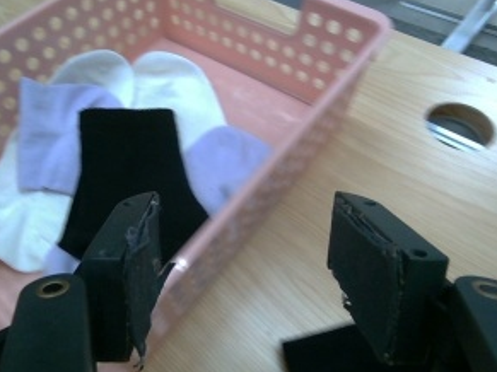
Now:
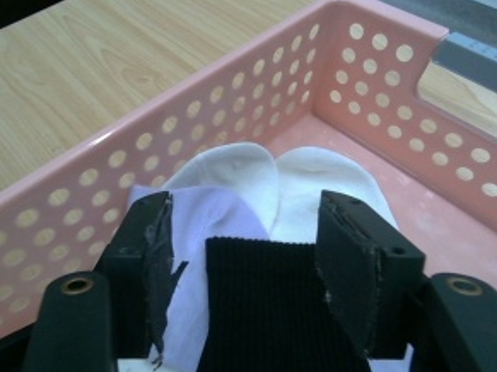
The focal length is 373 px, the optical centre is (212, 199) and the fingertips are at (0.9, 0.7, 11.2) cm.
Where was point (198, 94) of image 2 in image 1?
[56, 12]
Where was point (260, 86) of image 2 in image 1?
[108, 9]
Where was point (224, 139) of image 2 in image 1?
[89, 50]
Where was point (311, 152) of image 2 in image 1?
[156, 55]
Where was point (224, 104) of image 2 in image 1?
[81, 22]
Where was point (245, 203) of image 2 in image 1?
[111, 95]
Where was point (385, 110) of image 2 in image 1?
[203, 21]
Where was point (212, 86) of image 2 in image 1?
[66, 6]
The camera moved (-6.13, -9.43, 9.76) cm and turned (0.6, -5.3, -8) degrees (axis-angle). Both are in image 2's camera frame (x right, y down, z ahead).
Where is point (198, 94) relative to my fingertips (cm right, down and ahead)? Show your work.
Match in image 1: (56, 12)
Lens distortion: small
With the camera's turn undone = (56, 12) rotated by (-0.6, 5.3, 8) degrees = (122, 6)
Disparity in y = 6 - 94 = -88 px
Pixels from centre = 6 - 199 = -193 px
Depth = (focal length × move down - pixels from centre × move ahead) / disparity = (373 × (-9.43) - (-193) × 9.76) / (-88) = (-3517.39 - (-1883.68)) / (-88) = -1633.71 / (-88) = 18.6 cm
Right of the camera = (x - centre x) × depth / focal length = (198 - 212) × 18.6 / 373 = -0.7 cm
Down from the camera = (y - centre y) × depth / focal length = (94 - 199) × 18.6 / 373 = -5.2 cm
Offset = (right, down, depth) - fingertips = (-0.7, -5.2, 18.6) - (0.9, 0.7, 11.2) = (-1.6, -5.9, 7.4) cm
Between the fingers? no
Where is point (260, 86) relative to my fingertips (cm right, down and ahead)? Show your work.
Match in image 1: (108, 9)
Lens distortion: small
With the camera's turn undone = (108, 9) rotated by (-0.6, 5.3, 8) degrees = (171, 7)
Disparity in x = 171 - 260 = -89 px
Pixels from centre = 171 - 212 = -41 px
Depth = (focal length × move right - pixels from centre × move ahead) / disparity = (373 × (-6.13) - (-41) × 9.76) / (-89) = (-2286.49 - (-400.16)) / (-89) = -1886.33 / (-89) = 21.2 cm
Right of the camera = (x - centre x) × depth / focal length = (260 - 212) × 21.2 / 373 = 2.7 cm
Down from the camera = (y - centre y) × depth / focal length = (86 - 199) × 21.2 / 373 = -6.4 cm
Offset = (right, down, depth) - fingertips = (2.7, -6.4, 21.2) - (0.9, 0.7, 11.2) = (1.8, -7.1, 10.0) cm
Between the fingers? no
